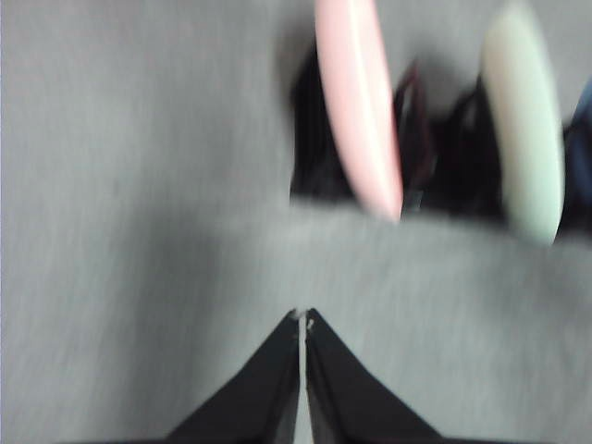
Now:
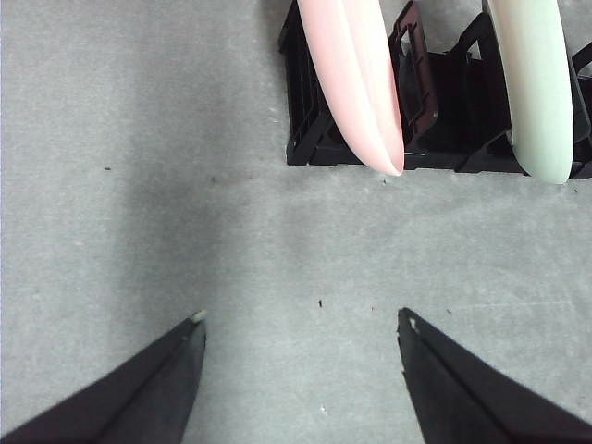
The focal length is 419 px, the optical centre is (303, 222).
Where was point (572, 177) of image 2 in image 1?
[556, 235]
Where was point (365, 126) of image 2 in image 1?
[371, 166]
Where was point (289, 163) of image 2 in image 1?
[291, 198]
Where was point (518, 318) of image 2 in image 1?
[503, 369]
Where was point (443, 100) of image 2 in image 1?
[439, 153]
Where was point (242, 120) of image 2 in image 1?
[250, 154]
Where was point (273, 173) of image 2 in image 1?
[275, 206]
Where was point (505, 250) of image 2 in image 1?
[493, 300]
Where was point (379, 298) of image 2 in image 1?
[370, 337]
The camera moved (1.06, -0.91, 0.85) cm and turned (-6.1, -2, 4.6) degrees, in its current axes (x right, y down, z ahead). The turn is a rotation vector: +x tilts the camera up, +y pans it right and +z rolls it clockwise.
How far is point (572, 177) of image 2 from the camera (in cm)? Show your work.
Match in image 1: (556, 235)
Lens distortion: small
Corrected for the turn = (556, 235) rotated by (6.1, 2, -4.6) degrees = (576, 169)
Disparity in y = 169 - 177 = -8 px, too small to triangulate
Depth: about 42.0 cm
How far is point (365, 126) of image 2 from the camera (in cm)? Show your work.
Match in image 1: (371, 166)
Lens distortion: small
Corrected for the turn = (371, 166) rotated by (6.1, 2, -4.6) degrees = (381, 113)
Disparity in x = 381 - 365 = 16 px
Pixels from centre = 381 - 303 = 78 px
Depth = (focal length * move right - pixels from centre * move ahead) / disparity = (419 * 1.06 - 78 * 0.85) / 16 = (444.14 - 66.3) / 16 = 377.84 / 16 = 23.6 cm
